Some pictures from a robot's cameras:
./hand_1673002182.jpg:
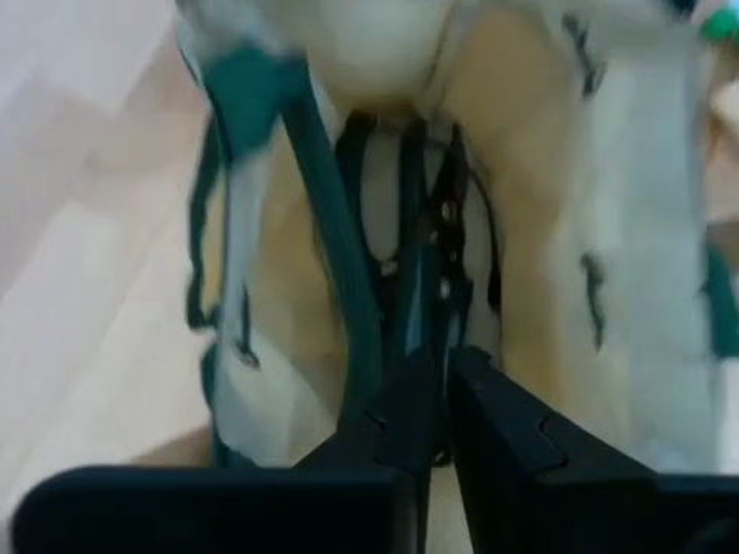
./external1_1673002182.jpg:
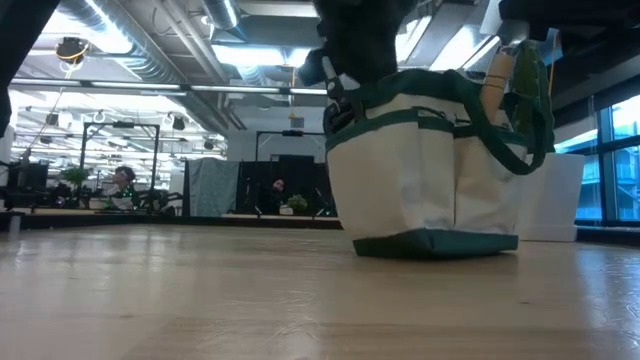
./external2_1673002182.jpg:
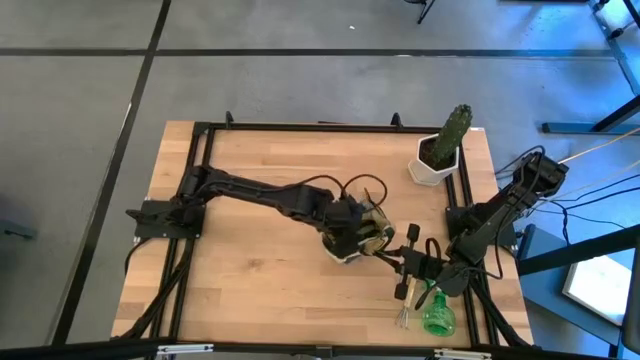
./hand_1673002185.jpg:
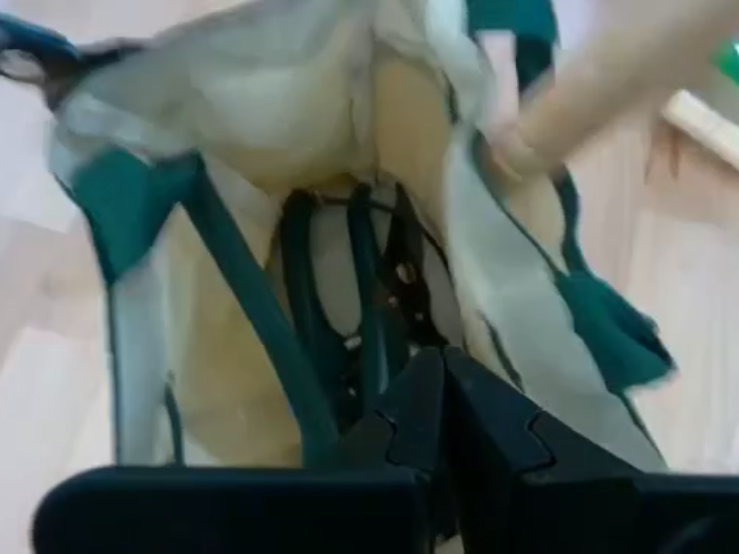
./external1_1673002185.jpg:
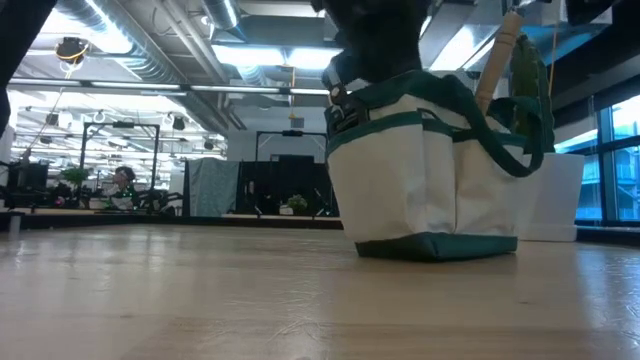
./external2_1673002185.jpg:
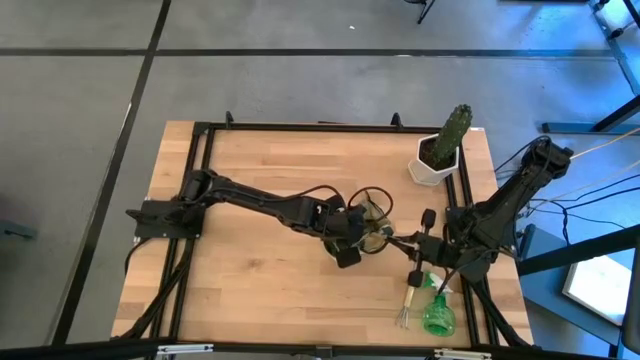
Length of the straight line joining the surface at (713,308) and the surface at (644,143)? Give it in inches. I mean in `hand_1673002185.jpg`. 3.9 inches
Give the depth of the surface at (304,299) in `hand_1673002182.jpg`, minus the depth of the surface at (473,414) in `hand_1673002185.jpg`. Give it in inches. 6.5 inches
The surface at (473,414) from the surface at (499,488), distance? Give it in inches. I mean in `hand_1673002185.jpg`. 0.5 inches
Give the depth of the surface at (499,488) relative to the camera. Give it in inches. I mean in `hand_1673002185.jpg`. 2.5 inches
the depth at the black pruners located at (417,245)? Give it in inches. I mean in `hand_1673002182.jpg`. 10.0 inches
